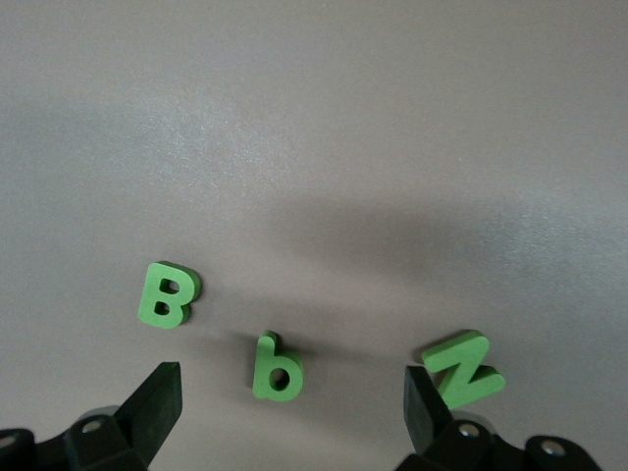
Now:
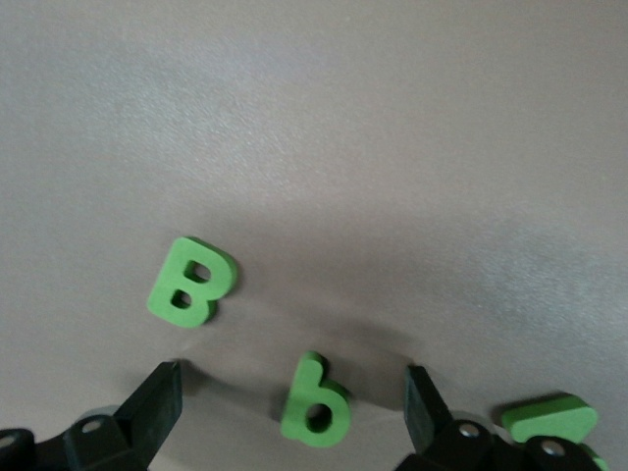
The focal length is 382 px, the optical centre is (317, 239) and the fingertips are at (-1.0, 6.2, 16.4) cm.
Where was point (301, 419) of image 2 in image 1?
[266, 382]
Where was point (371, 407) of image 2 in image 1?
[319, 364]
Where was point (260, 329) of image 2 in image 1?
[225, 320]
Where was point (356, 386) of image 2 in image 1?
[305, 350]
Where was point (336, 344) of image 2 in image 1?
[284, 322]
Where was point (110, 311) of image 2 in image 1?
[114, 326]
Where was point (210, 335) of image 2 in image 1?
[189, 330]
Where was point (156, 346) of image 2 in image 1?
[152, 346]
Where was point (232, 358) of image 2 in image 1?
[208, 345]
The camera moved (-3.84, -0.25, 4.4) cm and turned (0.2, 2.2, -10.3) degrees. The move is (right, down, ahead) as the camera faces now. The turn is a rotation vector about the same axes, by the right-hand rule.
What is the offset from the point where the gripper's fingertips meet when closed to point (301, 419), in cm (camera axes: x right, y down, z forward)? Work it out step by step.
Same point in image 1: (266, 382)
Lens distortion: small
Corrected for the turn = (266, 382) rotated by (-0.2, -2.2, 10.3) degrees = (226, 372)
Parallax in x = 226 − 301 = -75 px
Pixels from centre = 226 − 317 = -91 px
Depth = (focal length × move right − pixels from centre × move ahead) / parallax = (382 × (-3.84) − (-91) × 4.4) / (-75) = (-1466.88 − (-400.4)) / (-75) = -1066.48 / (-75) = 14.2 cm
Right of the camera = (x − centre x) × depth / focal length = (301 − 317) × 14.2 / 382 = -0.6 cm
Down from the camera = (y − centre y) × depth / focal length = (419 − 239) × 14.2 / 382 = 6.7 cm
Offset = (right, down, depth) − fingertips = (-0.6, 6.7, 14.2) − (-1.0, 6.2, 16.4) = (0.4, 0.5, -2.2) cm
Would closing now pinch that exact spot? yes
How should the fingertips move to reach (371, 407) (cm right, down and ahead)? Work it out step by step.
Same point in image 1: (319, 364)
Lens distortion: small
Corrected for the turn = (319, 364) rotated by (-0.2, -2.2, 10.3) degrees = (282, 363)
Parallax in x = 282 − 371 = -89 px
Pixels from centre = 282 − 317 = -35 px
Depth = (focal length × move right − pixels from centre × move ahead) / parallax = (382 × (-3.84) − (-35) × 4.4) / (-89) = (-1466.88 − (-154)) / (-89) = -1312.88 / (-89) = 14.8 cm
Right of the camera = (x − centre x) × depth / focal length = (371 − 317) × 14.8 / 382 = 2.1 cm
Down from the camera = (y − centre y) × depth / focal length = (407 − 239) × 14.8 / 382 = 6.5 cm
Offset = (right, down, depth) − fingertips = (2.1, 6.5, 14.8) − (-1.0, 6.2, 16.4) = (3.1, 0.3, -1.6) cm
Would closing now pinch that exact spot? maybe
